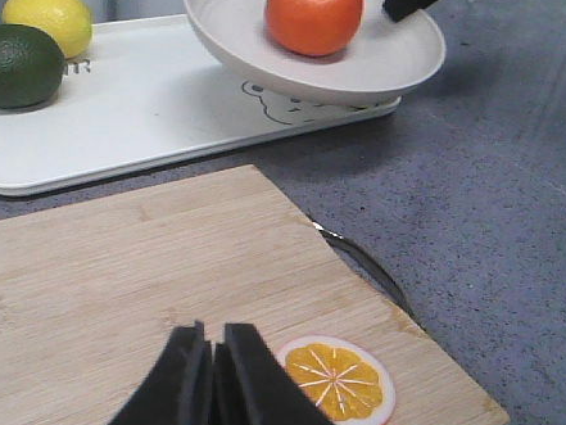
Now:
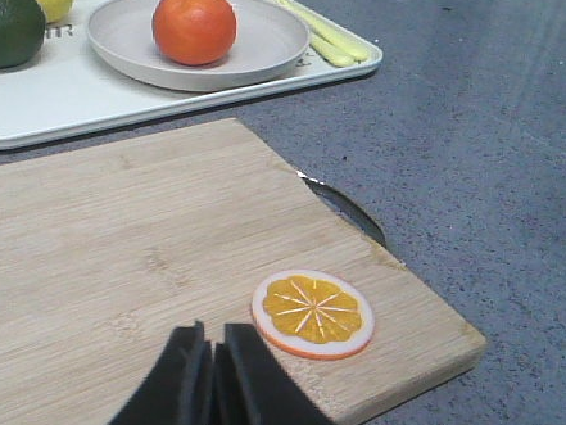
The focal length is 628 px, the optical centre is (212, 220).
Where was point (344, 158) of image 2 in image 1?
[362, 208]
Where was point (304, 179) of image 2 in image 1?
[322, 231]
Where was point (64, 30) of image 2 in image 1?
[82, 66]
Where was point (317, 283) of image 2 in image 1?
[337, 351]
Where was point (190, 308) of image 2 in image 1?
hidden
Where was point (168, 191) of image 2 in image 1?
[186, 246]
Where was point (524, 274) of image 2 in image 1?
[546, 339]
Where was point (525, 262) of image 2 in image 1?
[548, 326]
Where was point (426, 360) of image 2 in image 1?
out of view
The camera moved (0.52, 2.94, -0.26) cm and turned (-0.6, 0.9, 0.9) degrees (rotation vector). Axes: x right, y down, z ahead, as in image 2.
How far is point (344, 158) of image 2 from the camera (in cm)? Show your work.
In image 1: (362, 208)
Lens distortion: small
Without the rotation = (362, 208) rotated by (0.6, -0.9, -0.9) degrees = (351, 199)
Parallax in y = 199 - 158 = 41 px
Pixels from centre = 199 - 220 = -21 px
Depth = (focal length · move down - pixels from centre · move ahead) / parallax = (628 · 2.94 - (-21) · (-0.26)) / 41 = (1846.32 - 5.46) / 41 = 1840.86 / 41 = 44.9 cm
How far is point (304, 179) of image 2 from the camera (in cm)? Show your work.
In image 1: (322, 231)
Lens distortion: small
Without the rotation = (322, 231) rotated by (0.6, -0.9, -0.9) degrees = (312, 223)
Parallax in y = 223 - 179 = 44 px
Pixels from centre = 223 - 220 = 3 px
Depth = (focal length · move down - pixels from centre · move ahead) / parallax = (628 · 2.94 - 3 · (-0.26)) / 44 = (1846.32 - (-0.78)) / 44 = 1847.1 / 44 = 42.0 cm
